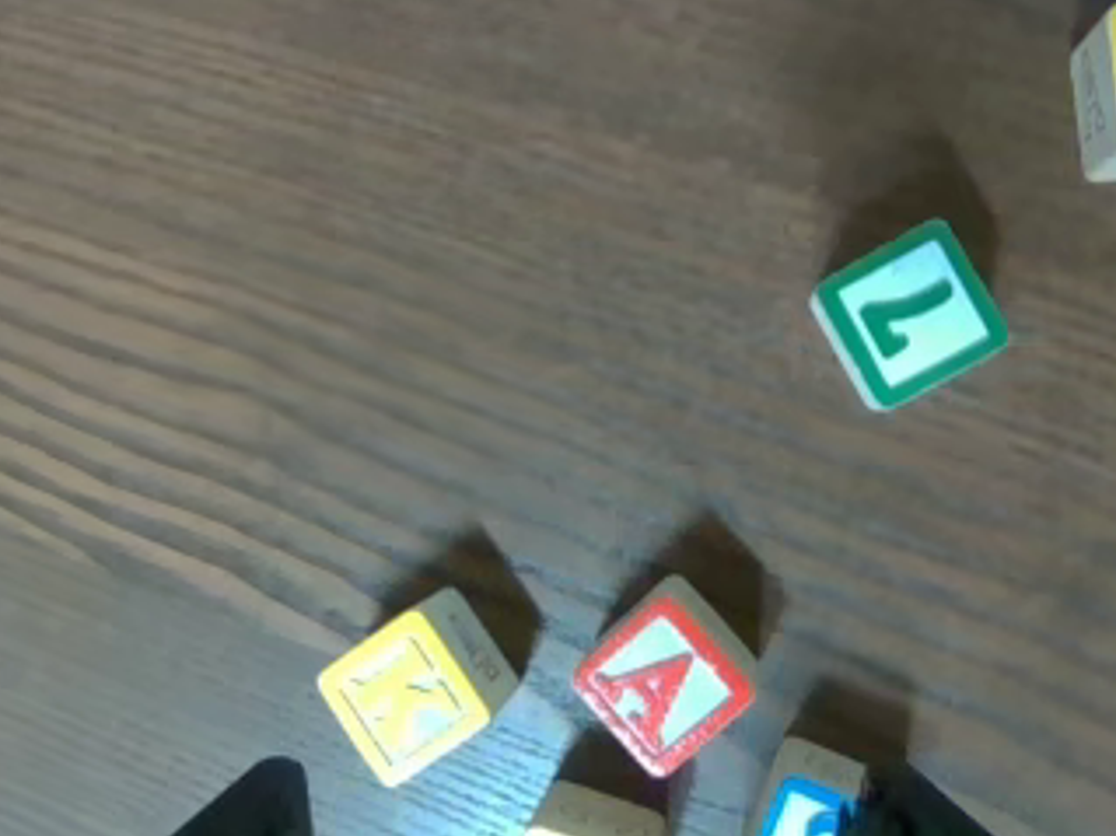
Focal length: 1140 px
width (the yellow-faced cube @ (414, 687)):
1.6 inches
